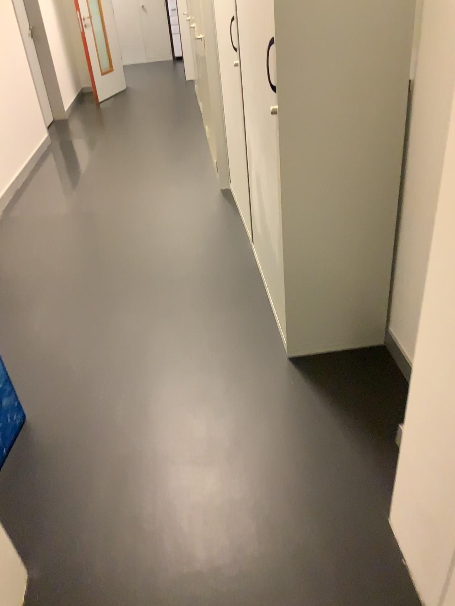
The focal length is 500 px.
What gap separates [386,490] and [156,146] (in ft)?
13.0

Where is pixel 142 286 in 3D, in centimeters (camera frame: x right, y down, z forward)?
(-43, -5, 260)

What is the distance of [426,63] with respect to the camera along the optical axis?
54.5 inches

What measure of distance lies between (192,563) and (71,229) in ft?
8.08

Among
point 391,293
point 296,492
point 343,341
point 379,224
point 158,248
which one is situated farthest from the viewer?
point 158,248

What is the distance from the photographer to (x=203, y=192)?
3.68 metres

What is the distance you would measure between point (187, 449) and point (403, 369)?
32.7 inches

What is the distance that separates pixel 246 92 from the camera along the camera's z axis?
211cm

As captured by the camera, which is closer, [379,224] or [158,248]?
[379,224]

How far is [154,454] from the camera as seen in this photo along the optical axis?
1677 millimetres

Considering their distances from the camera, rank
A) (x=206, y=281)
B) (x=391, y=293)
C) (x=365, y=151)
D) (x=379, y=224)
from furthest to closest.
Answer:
(x=206, y=281), (x=391, y=293), (x=379, y=224), (x=365, y=151)

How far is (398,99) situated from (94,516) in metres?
1.57

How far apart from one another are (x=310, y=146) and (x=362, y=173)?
0.67 feet

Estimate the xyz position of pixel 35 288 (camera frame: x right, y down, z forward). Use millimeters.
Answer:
(-1016, -41, 2686)

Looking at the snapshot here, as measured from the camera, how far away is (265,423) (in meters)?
1.75

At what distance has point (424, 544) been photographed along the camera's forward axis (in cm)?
113

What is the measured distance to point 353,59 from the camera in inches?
58.3

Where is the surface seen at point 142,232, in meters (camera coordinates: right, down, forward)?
(-0.53, -0.40, 3.17)

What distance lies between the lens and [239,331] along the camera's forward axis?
221 centimetres

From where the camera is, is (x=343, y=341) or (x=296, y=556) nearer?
(x=296, y=556)

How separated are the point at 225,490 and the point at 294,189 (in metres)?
0.99

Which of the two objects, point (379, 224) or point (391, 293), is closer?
point (379, 224)

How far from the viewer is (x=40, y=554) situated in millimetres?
1409
